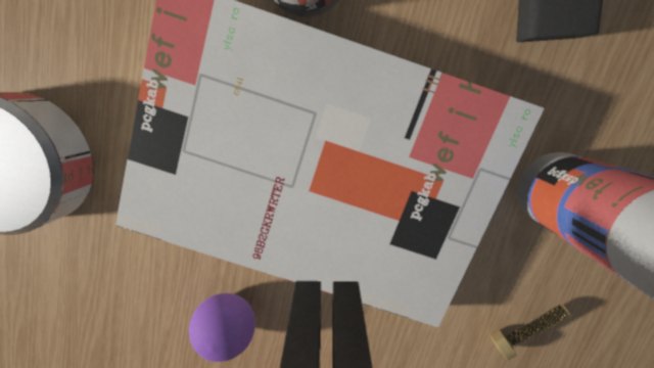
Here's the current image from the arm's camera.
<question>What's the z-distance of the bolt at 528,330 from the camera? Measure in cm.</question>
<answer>roughly 23.9 cm</answer>
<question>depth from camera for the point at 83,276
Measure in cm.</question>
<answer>roughly 25.7 cm</answer>
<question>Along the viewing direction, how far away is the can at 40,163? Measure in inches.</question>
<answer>roughly 7.8 in</answer>
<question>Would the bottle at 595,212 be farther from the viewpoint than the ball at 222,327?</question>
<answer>no</answer>
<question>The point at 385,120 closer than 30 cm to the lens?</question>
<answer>yes</answer>
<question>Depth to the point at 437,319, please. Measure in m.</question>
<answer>roughly 0.226 m</answer>
